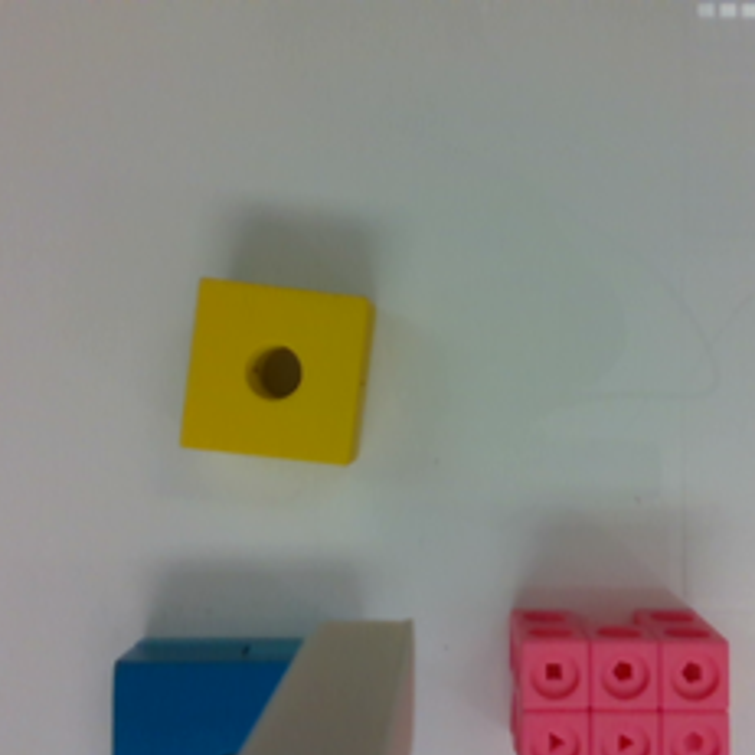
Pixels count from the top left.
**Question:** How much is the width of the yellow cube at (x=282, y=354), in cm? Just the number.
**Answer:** 4.9

